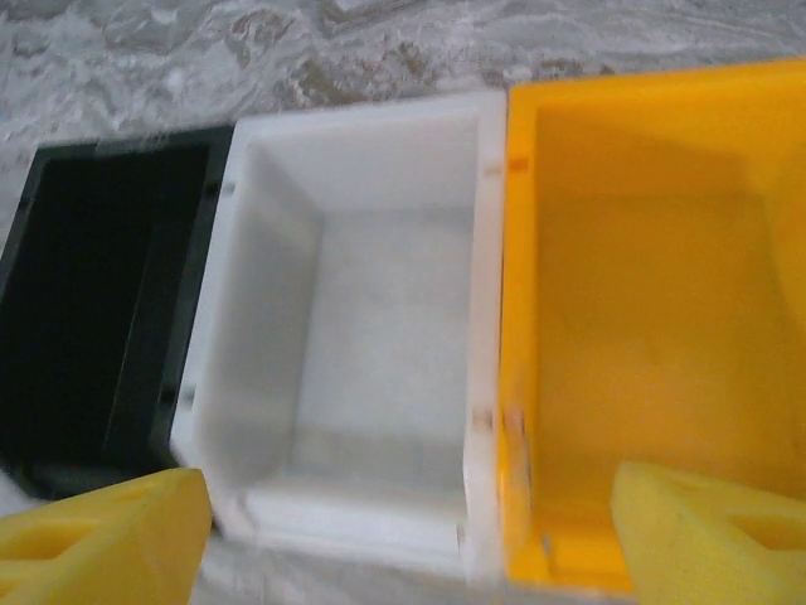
Query: Tapping the orange-yellow bin at (652, 343) on its right edge sends it which way, away from the centre or toward the centre of the image? Format: JSON
Result: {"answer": "toward the centre"}
Query: Should a centred tool travel away from or towards the right side of the frame to grab the orange-yellow bin at (652, 343)? Format: JSON
Result: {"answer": "towards"}
